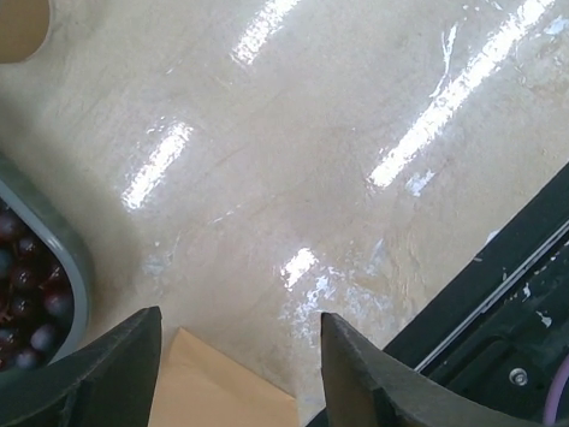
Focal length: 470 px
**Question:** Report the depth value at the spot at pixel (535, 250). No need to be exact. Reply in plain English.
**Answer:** 35 centimeters.

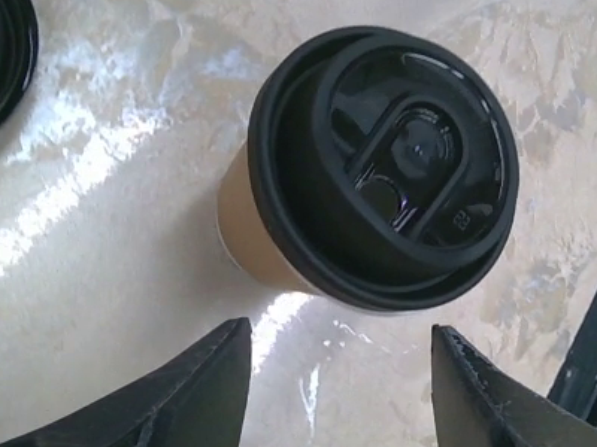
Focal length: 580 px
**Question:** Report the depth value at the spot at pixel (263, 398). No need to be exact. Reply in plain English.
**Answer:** 25 centimeters.

